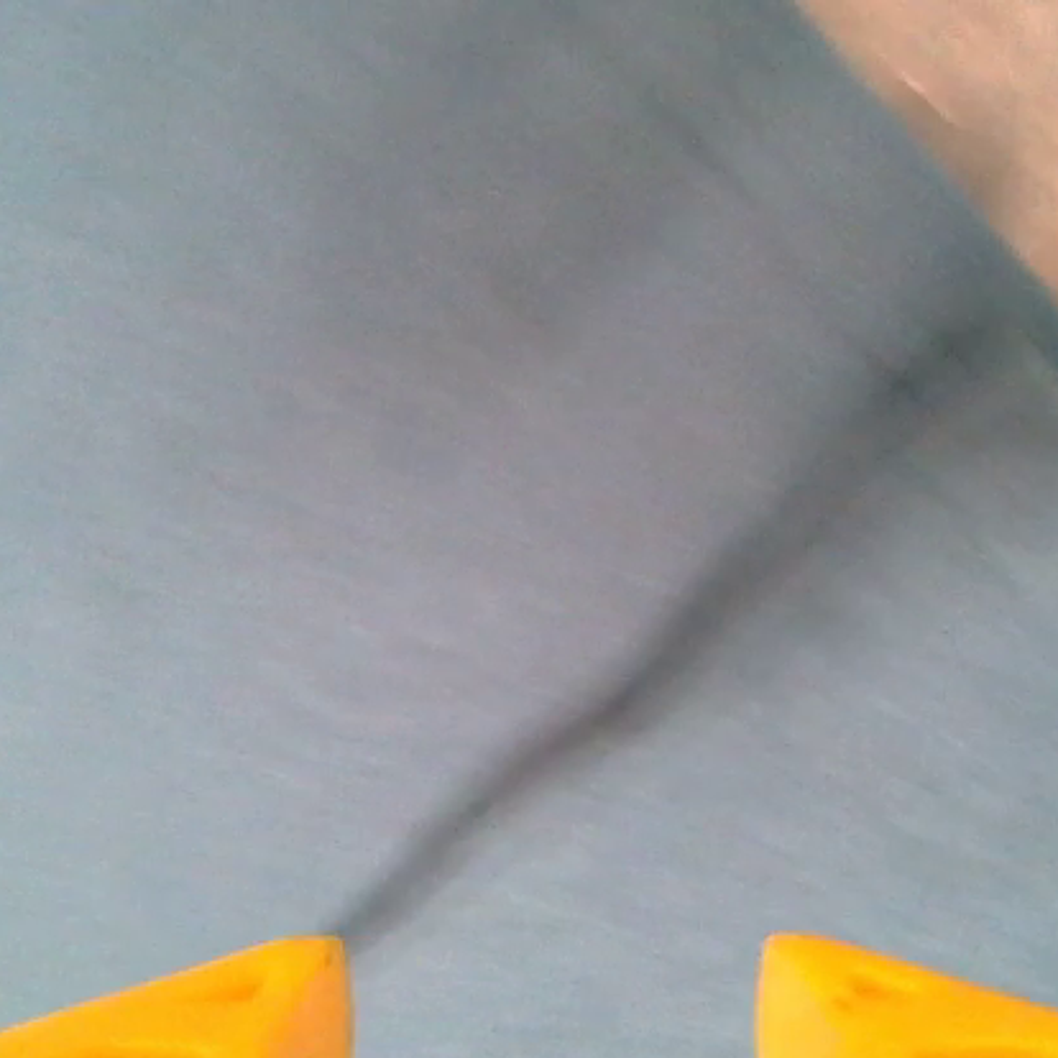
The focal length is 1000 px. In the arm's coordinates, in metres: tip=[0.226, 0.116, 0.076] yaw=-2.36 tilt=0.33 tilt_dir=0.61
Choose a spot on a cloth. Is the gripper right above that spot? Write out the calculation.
Cloth: pixel (361, 461)
Where the gripper would land: (694, 677)
Offset right in the image ≈ -0.054 m
Offset up in the image ≈ 0.029 m
Image right, in the arm's axes = (cos(yaw), sin(yaw)) = (cos(-2.36), sin(-2.36)) = (-0.710, -0.704)
Image up, in the arm's axes = (-sin(yaw), cos(yaw)) = (0.704, -0.710)
Move = offset right * image right + offset up * image up = -0.054 * (-0.710, -0.704) + 0.029 * (0.704, -0.710) = (0.059, 0.017) m
Goal = tip + move = (0.226, 0.116) + (0.059, 0.017) = (0.285, 0.133) m
Length of the move = sqrt(0.059^2 + 0.017^2) = 0.061 m
Lined up (within 0.02 m)? 0.061 >= 0.02, so no
